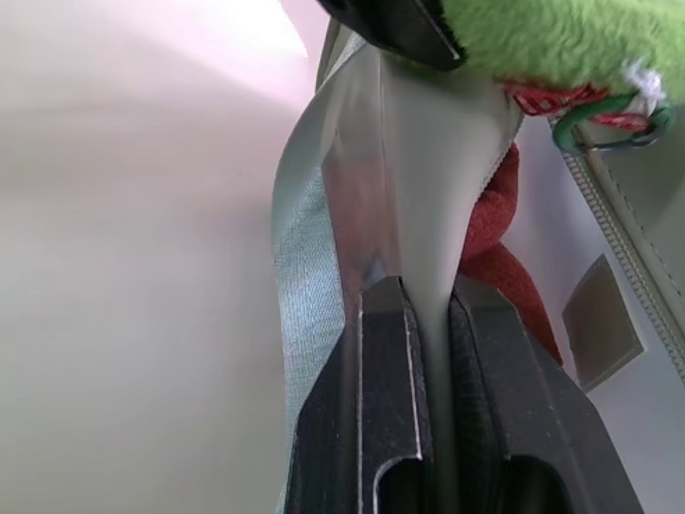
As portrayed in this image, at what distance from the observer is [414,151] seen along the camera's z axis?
9.2cm

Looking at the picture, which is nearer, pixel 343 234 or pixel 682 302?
pixel 682 302

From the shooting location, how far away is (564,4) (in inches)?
3.22

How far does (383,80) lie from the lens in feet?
0.33

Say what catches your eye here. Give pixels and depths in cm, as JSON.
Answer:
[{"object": "zipper", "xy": [659, 308], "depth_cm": 9.2}]

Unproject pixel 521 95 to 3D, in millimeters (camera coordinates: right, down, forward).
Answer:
(33, -29, 99)

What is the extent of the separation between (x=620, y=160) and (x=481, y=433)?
0.214 feet

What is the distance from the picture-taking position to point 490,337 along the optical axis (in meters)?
0.07

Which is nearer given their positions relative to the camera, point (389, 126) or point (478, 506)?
point (478, 506)

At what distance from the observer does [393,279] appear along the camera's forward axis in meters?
0.08

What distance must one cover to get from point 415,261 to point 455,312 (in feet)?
0.04

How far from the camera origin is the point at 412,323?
72mm

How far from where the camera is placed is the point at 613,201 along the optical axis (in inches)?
3.89

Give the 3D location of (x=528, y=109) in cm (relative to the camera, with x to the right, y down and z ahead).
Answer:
(3.5, -2.8, 10.3)

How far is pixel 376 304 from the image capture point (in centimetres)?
7.6
